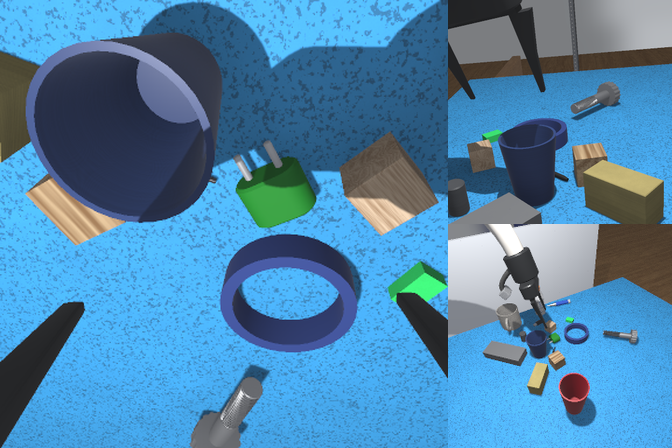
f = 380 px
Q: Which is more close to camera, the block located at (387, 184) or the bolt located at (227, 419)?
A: The block
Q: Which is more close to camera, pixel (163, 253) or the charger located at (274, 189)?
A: The charger located at (274, 189)
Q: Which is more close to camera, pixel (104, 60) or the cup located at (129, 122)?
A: Pixel (104, 60)
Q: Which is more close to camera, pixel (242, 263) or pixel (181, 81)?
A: Pixel (181, 81)
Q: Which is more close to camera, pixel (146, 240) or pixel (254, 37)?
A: Pixel (254, 37)
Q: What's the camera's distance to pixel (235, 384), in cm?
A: 36.5 cm
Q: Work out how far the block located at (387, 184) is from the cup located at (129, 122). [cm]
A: 13.3 cm
